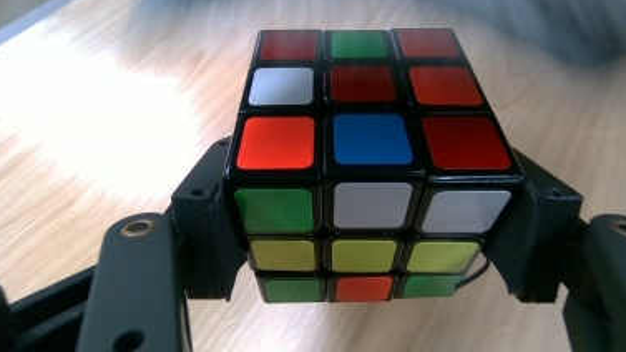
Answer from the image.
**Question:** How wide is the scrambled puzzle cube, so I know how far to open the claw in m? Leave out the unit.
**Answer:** 0.063

